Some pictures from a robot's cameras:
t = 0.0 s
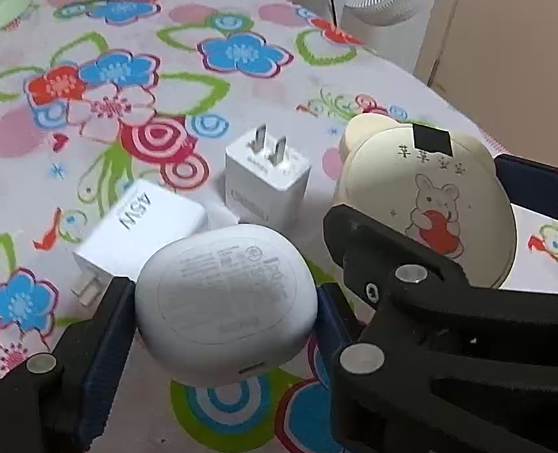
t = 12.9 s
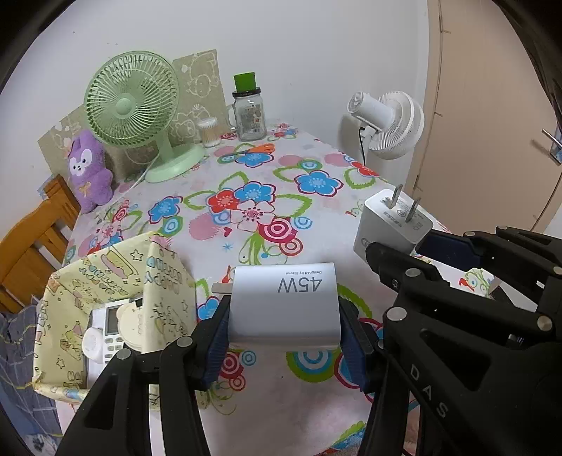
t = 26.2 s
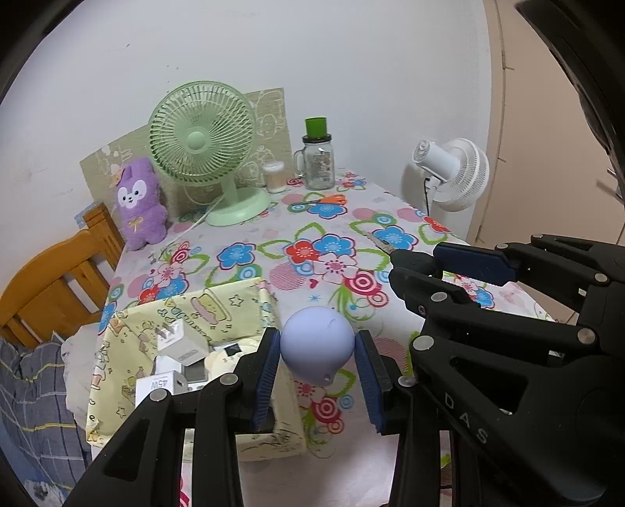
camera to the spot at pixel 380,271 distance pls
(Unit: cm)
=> 35.4 cm
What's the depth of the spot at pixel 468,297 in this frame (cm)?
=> 8.5 cm
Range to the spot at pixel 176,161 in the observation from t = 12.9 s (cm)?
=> 45.0 cm
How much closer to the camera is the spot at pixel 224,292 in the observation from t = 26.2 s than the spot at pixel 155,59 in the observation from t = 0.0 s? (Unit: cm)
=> 8.9 cm
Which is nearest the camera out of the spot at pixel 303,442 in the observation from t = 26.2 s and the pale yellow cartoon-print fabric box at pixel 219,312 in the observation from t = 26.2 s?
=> the spot at pixel 303,442 in the observation from t = 26.2 s
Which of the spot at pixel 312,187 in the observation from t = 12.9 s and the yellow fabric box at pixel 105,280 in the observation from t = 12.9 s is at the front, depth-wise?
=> the yellow fabric box at pixel 105,280 in the observation from t = 12.9 s
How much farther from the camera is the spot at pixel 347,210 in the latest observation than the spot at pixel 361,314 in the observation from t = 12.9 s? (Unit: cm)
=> 29.3 cm
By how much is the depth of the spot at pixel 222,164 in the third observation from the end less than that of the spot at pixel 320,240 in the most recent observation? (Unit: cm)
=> 18.3 cm
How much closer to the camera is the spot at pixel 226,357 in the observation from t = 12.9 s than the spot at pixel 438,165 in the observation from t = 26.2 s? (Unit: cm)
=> 47.6 cm
